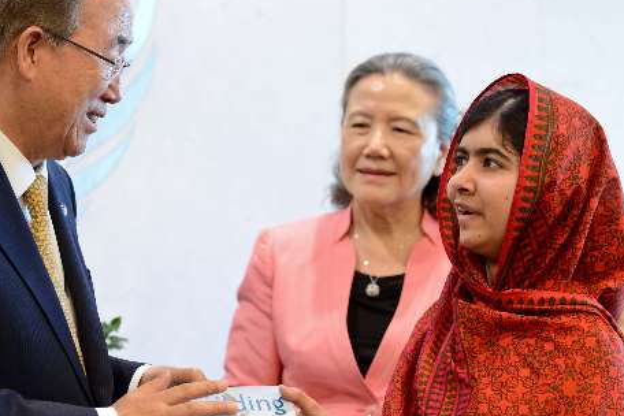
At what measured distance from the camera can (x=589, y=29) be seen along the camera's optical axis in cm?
445

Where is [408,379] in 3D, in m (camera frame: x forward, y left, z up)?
(2.20, -0.17, -0.30)

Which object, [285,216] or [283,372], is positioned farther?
[285,216]

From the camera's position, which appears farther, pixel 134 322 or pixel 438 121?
pixel 134 322

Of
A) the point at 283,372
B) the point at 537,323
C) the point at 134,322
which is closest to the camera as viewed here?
the point at 537,323

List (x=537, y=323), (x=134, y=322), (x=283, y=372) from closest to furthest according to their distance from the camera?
1. (x=537, y=323)
2. (x=283, y=372)
3. (x=134, y=322)

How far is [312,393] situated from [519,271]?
2.92 ft

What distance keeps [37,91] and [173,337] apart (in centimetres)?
188

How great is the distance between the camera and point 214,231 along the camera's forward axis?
152 inches

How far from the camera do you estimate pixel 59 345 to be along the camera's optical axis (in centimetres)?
191

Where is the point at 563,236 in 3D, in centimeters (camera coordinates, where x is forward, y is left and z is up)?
(203, -41, -5)

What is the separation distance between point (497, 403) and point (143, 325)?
195cm

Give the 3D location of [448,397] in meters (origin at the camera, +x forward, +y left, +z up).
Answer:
(2.07, -0.23, -0.32)

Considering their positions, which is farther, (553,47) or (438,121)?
(553,47)

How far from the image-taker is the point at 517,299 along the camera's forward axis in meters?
2.03

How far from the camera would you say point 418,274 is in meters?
2.90

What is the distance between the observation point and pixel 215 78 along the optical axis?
12.6ft

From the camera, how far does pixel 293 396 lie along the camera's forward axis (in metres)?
2.19

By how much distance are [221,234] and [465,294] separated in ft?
5.83

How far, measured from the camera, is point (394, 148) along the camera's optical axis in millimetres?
2940

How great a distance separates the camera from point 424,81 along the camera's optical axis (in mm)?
3020

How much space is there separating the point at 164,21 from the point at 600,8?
1640 millimetres

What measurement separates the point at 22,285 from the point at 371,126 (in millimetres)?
1280
